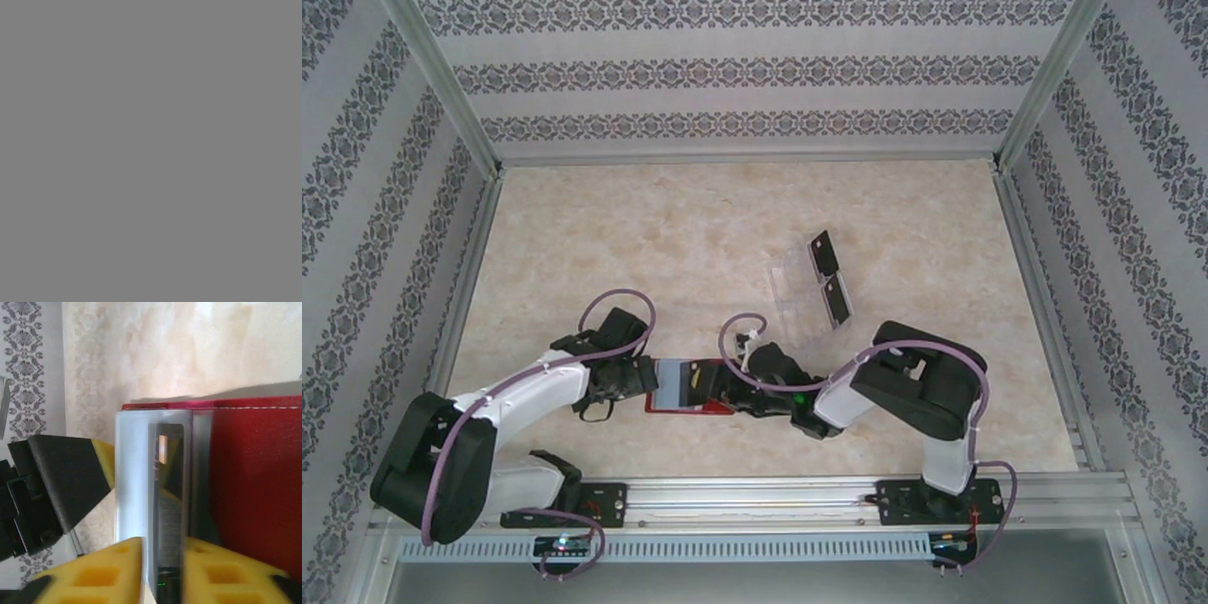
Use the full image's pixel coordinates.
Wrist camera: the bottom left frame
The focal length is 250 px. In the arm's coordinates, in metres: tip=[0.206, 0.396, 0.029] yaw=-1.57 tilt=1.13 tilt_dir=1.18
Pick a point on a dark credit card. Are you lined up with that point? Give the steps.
Dark credit card: pixel (171, 503)
Where the gripper would land, going straight down: (163, 549)
Error right in the image ≈ 0.007 m
Error up in the image ≈ 0.020 m
Image right, in the arm's axes = (cos(yaw), sin(yaw)) = (cos(-1.57), sin(-1.57)) = (0.001, -1.000)
Image up, in the arm's axes = (-sin(yaw), cos(yaw)) = (1.000, 0.001)
Move = error right · image right + error up · image up = 0.007 · (0.001, -1.000) + 0.020 · (1.000, 0.001) = (0.020, -0.007) m
New position = tip + move = (0.206, 0.396) + (0.020, -0.007) = (0.226, 0.389) m
Distance to move = √(0.020² + (-0.007)²) = 0.021 m
Lined up (within 0.02 m)? 0.021 ≥ 0.02, so no
